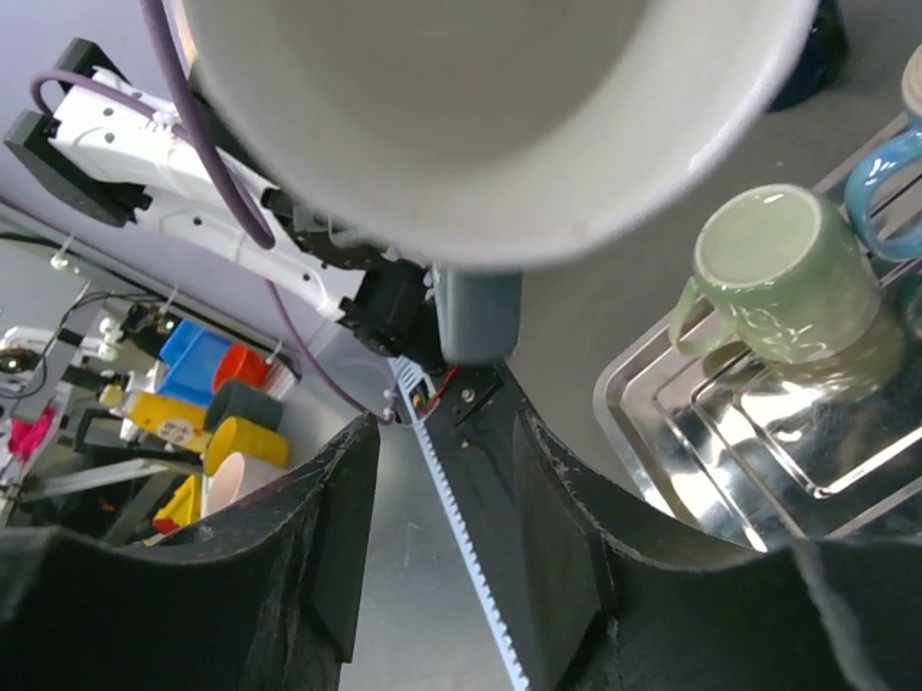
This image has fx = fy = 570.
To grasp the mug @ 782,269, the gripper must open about 10.7 centimeters.
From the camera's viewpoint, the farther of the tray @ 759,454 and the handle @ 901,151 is the tray.
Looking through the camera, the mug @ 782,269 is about 30.6 centimeters away.
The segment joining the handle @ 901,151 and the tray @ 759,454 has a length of 18.7 centimeters.
